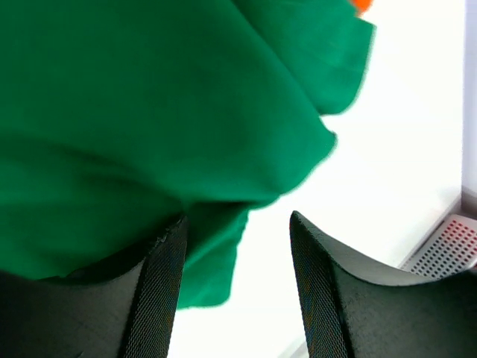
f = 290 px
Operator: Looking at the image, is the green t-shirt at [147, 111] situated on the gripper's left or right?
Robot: left
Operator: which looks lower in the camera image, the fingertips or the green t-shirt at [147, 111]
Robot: the fingertips
